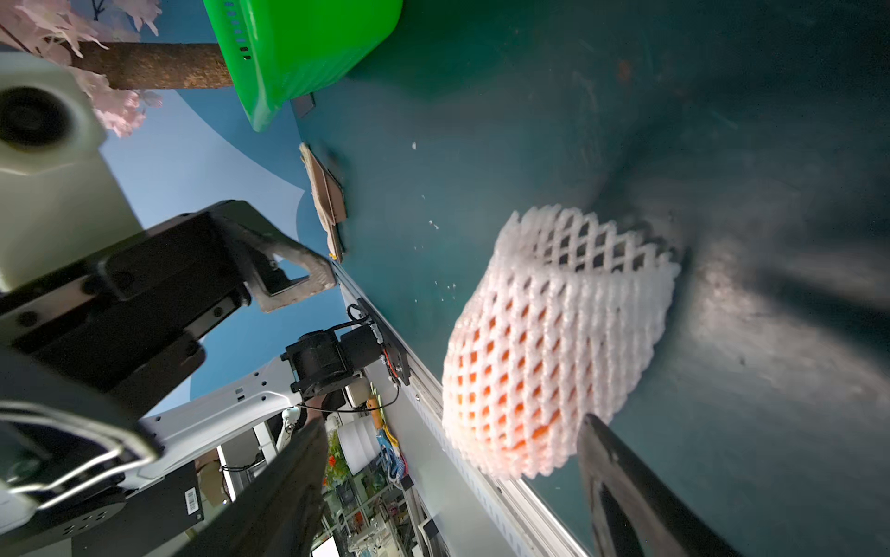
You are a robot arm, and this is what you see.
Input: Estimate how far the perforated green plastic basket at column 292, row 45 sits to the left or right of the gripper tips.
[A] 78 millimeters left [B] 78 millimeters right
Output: [A]
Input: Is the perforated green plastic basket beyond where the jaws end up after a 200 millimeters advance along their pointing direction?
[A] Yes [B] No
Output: [B]
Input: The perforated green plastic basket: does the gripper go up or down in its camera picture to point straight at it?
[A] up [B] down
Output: [A]
